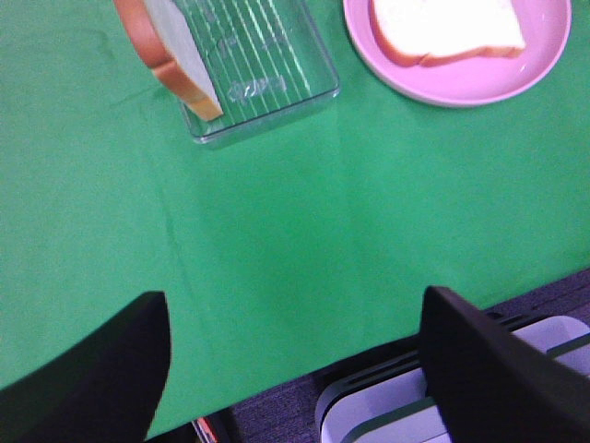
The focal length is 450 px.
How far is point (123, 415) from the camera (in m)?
0.091
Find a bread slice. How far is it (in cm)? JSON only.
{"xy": [427, 32], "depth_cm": 41.8}
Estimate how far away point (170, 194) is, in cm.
40.7
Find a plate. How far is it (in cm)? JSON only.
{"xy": [477, 80], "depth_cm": 42.8}
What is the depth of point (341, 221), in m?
0.408
